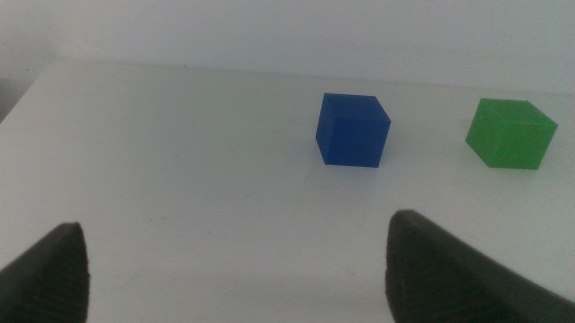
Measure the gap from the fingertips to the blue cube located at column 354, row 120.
about 33.8 cm
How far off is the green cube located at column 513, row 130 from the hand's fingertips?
about 42.3 cm
